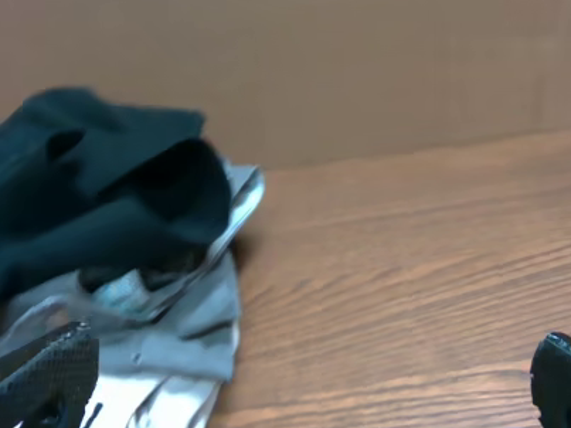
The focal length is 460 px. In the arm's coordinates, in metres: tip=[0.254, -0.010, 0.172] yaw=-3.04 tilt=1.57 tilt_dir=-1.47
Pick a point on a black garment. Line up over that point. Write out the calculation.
Black garment: pixel (51, 193)
Spot straight below the gripper: below the picture
Gap right in the picture ≈ -0.169 m
Gap up in the picture ≈ 0.182 m
Picture right, in the arm's axes = (cos(yaw), sin(yaw)) = (cos(-3.04), sin(-3.04)) = (-0.995, -0.101)
Picture up, in the arm's axes = (-sin(yaw), cos(yaw)) = (0.101, -0.995)
Move = gap right · picture right + gap up · picture up = -0.169 · (-0.995, -0.101) + 0.182 · (0.101, -0.995) = (0.187, -0.164) m
Target = tip + move = (0.254, -0.010) + (0.187, -0.164) = (0.441, -0.174) m
Length of the move = √(0.187² + (-0.164)²) = 0.249 m
Lined up before the move (within 0.02 m)? 0.249 ≥ 0.02, so no
